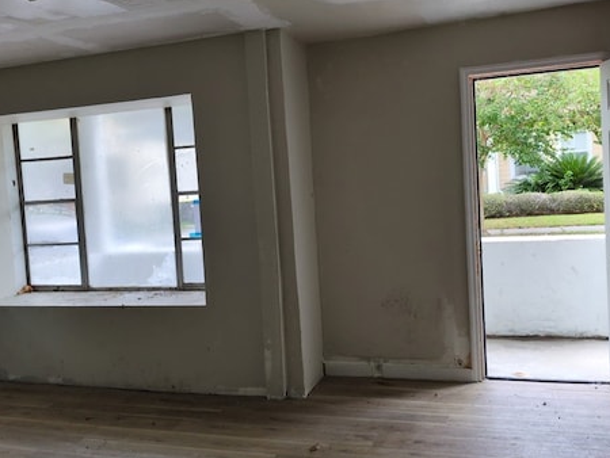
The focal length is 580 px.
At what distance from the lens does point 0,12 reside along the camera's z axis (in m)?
3.09

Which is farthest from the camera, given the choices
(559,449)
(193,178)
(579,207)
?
(579,207)

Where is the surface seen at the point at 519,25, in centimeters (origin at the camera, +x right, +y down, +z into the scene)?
(137, -130, 373)

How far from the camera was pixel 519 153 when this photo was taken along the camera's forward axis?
7405mm

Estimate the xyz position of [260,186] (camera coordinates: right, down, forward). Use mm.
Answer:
(-291, -281, 3809)

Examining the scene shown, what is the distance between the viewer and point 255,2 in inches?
124

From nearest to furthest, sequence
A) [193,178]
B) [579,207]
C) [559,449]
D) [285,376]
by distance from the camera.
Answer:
1. [559,449]
2. [285,376]
3. [193,178]
4. [579,207]

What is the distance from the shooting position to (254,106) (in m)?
3.76

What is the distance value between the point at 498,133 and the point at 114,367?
549 cm

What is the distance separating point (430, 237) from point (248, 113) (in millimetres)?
1493

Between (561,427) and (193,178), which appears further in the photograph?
(193,178)

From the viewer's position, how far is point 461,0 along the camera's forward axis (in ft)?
11.1

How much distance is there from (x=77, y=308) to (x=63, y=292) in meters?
0.76

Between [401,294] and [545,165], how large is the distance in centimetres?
408

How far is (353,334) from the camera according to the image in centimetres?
422

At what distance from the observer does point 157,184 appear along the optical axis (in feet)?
15.4

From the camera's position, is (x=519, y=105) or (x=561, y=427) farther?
(x=519, y=105)

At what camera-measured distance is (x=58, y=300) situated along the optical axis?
4599mm

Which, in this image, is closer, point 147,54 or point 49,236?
point 147,54

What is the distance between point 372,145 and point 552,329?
2448 mm

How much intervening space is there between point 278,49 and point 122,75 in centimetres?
116

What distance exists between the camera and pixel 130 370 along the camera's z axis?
4.23m

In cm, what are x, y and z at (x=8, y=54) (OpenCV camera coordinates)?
(-203, -120, 394)
